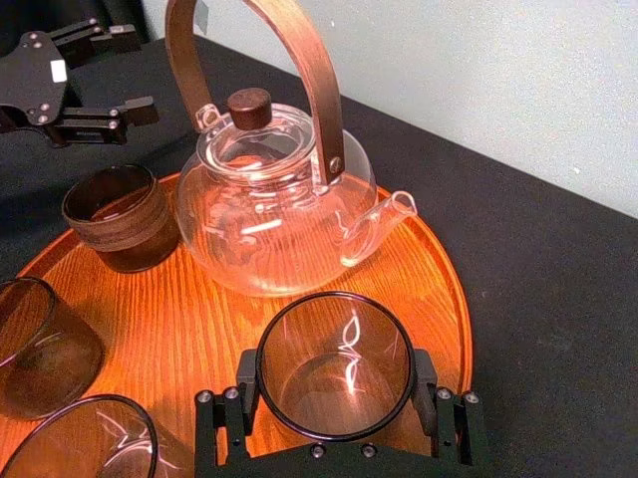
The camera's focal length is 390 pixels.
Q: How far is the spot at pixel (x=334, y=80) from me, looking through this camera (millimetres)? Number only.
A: 190
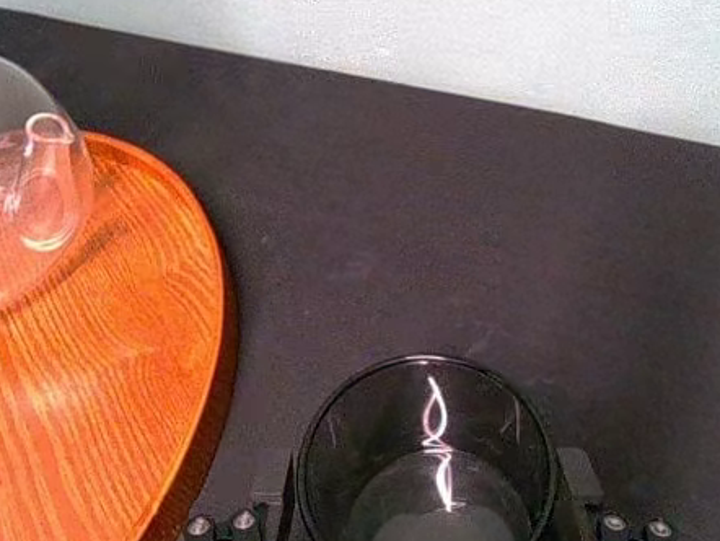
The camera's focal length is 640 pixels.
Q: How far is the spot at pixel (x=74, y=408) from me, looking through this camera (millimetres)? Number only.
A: 257
